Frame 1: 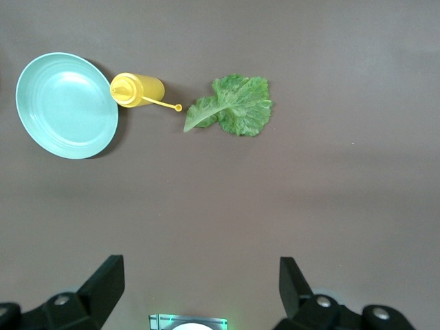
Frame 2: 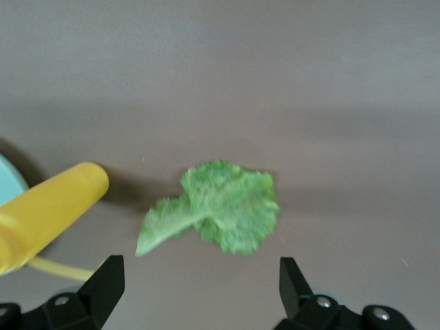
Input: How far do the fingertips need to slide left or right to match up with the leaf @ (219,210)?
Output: right 0.9 centimetres
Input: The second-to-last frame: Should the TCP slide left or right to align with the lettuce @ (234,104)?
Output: right
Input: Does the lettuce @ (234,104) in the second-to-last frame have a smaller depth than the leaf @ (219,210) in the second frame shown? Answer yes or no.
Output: no
